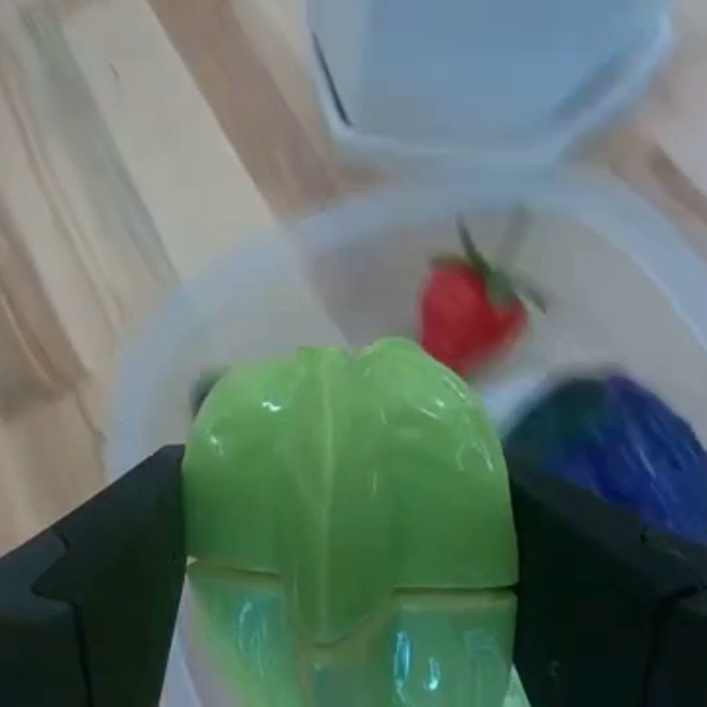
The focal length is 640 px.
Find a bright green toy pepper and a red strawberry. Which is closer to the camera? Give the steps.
Bright green toy pepper: at (348, 503), depth ≈ 8.0 cm
Red strawberry: at (474, 315), depth ≈ 18.8 cm
Comparison: 8.0 < 18.8
Closer: bright green toy pepper
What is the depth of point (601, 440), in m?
0.15
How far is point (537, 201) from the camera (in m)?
0.18
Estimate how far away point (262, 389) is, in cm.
8.9
